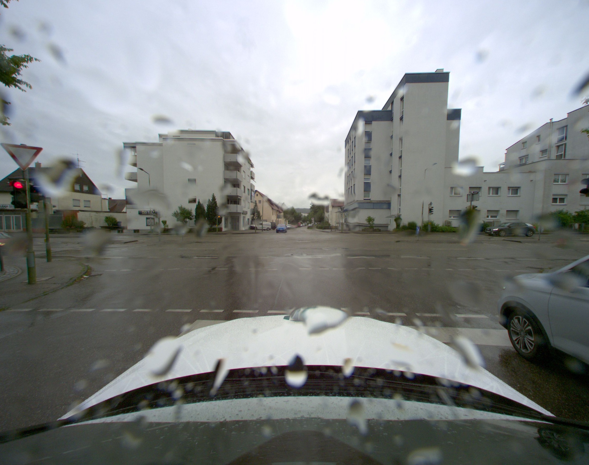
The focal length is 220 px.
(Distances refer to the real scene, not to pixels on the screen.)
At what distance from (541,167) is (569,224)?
27.7 feet

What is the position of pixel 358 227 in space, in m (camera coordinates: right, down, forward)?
(10.18, -0.54, 37.38)

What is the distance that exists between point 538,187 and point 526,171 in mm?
3136

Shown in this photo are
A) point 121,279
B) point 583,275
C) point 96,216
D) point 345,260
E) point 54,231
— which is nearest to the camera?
point 583,275

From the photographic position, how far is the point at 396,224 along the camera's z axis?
3373 cm

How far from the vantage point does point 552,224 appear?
2768cm

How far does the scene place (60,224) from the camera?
105 ft

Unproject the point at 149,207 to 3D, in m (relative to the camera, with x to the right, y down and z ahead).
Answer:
(-25.56, -4.06, 37.78)

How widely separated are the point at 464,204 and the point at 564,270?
119ft

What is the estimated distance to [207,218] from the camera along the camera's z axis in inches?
1398

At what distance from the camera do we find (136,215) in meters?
35.2

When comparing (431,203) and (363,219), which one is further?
(363,219)

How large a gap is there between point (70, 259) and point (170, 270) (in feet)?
24.5

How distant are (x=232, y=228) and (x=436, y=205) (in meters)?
33.1

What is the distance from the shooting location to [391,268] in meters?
8.89

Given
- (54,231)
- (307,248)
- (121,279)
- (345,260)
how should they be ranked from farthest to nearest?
(54,231)
(307,248)
(345,260)
(121,279)

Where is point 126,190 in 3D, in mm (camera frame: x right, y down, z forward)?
(-29438, -6881, 37723)

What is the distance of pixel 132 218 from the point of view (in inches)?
1387

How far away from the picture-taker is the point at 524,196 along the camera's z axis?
102 ft

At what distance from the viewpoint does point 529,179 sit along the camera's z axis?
30883 mm

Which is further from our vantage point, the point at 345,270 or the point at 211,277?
the point at 345,270

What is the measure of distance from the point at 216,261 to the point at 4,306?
6.59 metres

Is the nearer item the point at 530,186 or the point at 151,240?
the point at 151,240
